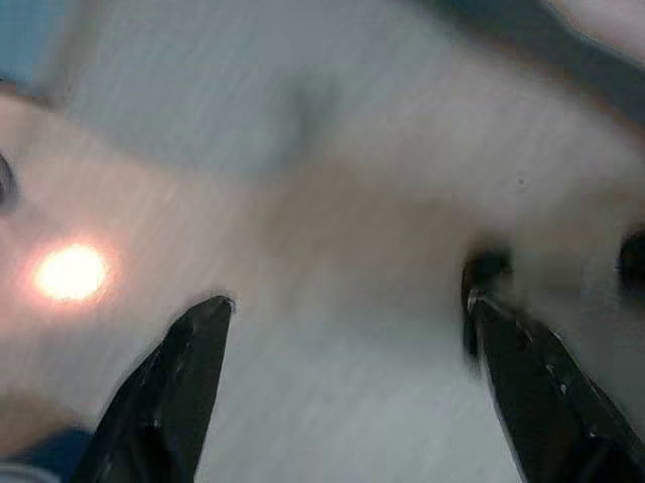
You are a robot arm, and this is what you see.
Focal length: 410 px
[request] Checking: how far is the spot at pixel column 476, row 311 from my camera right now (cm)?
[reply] 11.0 cm
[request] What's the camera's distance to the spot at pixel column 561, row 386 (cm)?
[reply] 7.3 cm
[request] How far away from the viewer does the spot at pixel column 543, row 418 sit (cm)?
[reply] 7.7 cm
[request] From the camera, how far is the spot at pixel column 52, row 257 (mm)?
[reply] 671 mm
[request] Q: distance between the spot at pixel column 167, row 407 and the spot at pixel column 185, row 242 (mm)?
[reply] 603 mm
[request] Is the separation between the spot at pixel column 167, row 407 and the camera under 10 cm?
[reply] Yes
